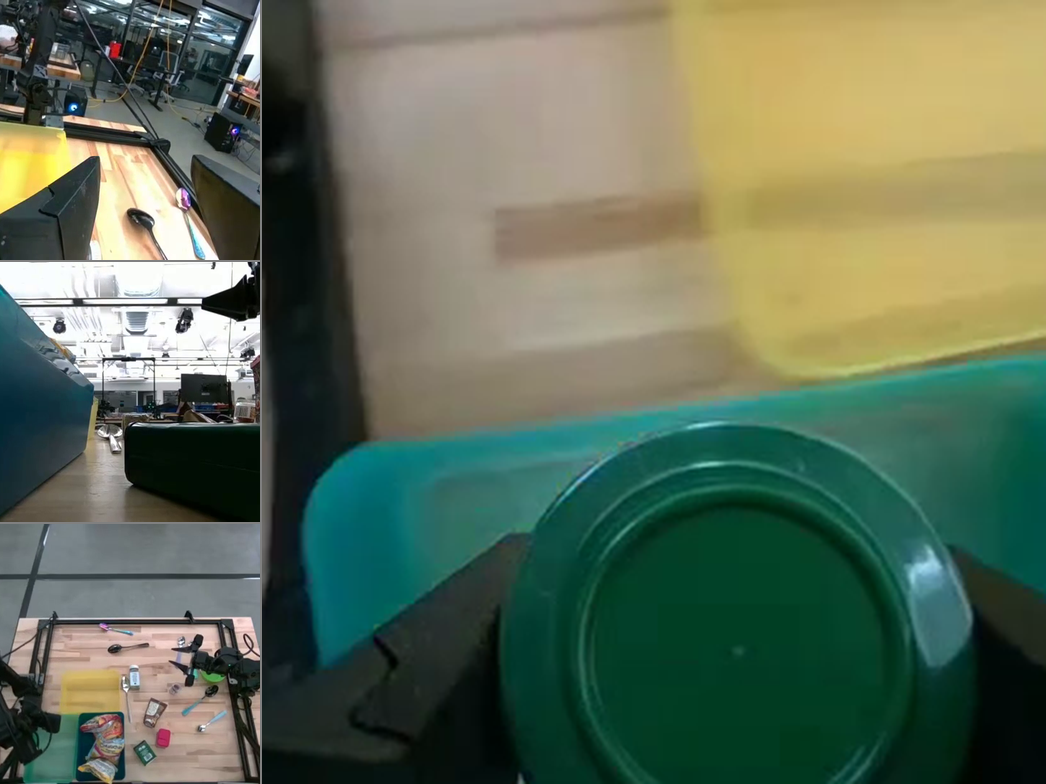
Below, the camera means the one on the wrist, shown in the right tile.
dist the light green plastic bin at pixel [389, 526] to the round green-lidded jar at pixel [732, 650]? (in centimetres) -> About 12.7 cm, straight-line.
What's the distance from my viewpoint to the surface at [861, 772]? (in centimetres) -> Depth: 7.2 cm.
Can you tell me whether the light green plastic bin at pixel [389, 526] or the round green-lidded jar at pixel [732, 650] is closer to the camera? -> That would be the round green-lidded jar.
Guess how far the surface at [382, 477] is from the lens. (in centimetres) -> Somewhere near 18.1 cm.
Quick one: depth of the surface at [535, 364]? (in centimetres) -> It's about 25.3 cm away.
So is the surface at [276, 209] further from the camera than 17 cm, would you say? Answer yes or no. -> Yes
